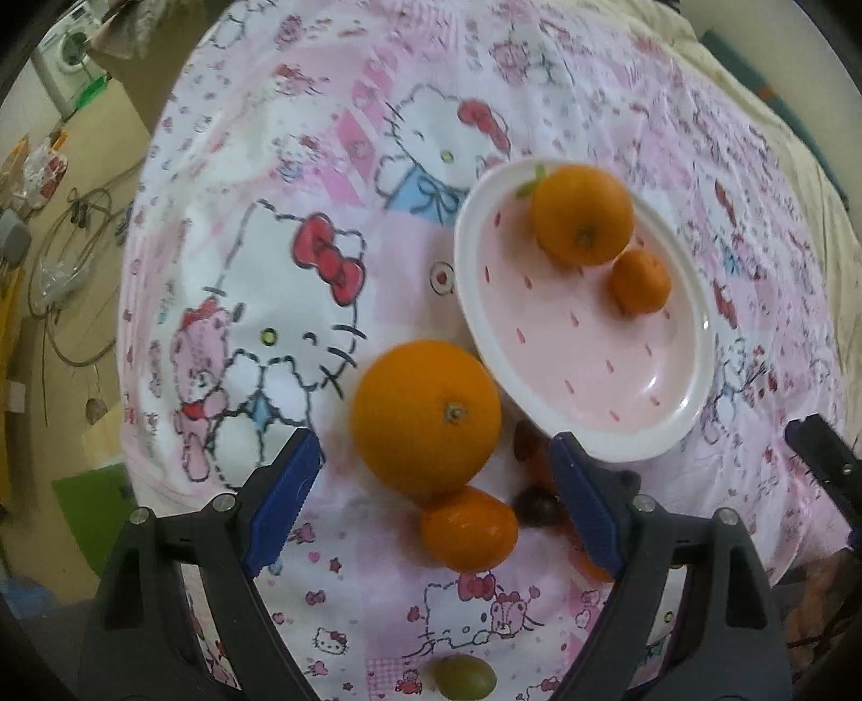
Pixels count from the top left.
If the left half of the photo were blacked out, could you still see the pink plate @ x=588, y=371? Yes.
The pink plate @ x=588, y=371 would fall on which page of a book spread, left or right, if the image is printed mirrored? Left.
